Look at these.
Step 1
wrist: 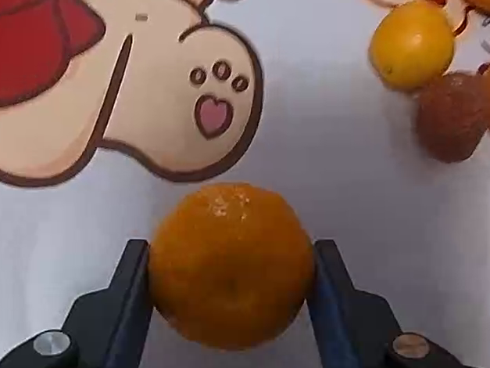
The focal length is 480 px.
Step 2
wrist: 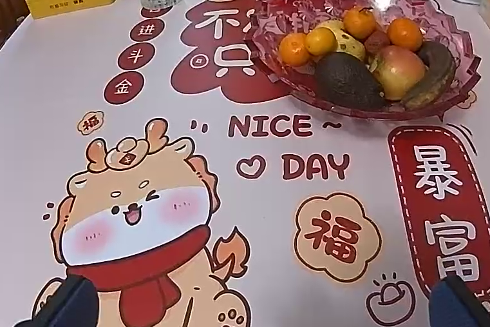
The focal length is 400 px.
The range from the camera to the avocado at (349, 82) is 15.6 in.
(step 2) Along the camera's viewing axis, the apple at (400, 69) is 15.9 in out.
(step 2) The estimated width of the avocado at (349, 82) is 2.9 in.
